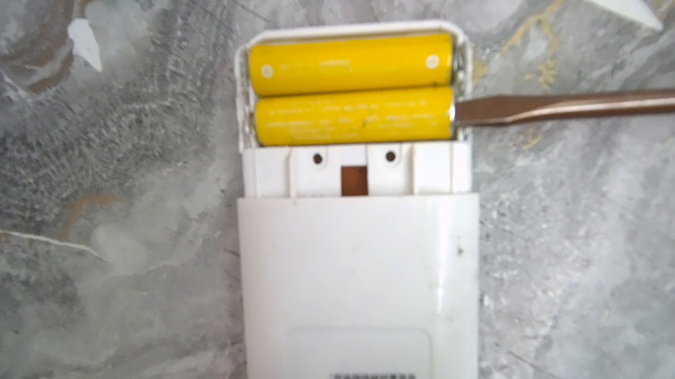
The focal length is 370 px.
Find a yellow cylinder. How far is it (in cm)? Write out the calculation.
Location: (346, 65)
Edges: (250, 71), (453, 59)
Apparent size = √((453 − 250)² + (71 − 59)²) = 203 px
Real size ≈ 4.4 cm
Depth = focal length × real size / apparent size = 370 × 4.4 / 203 = 8.0 cm
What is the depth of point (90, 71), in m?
0.095
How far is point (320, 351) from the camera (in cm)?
8.0
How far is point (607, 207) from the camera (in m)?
0.091
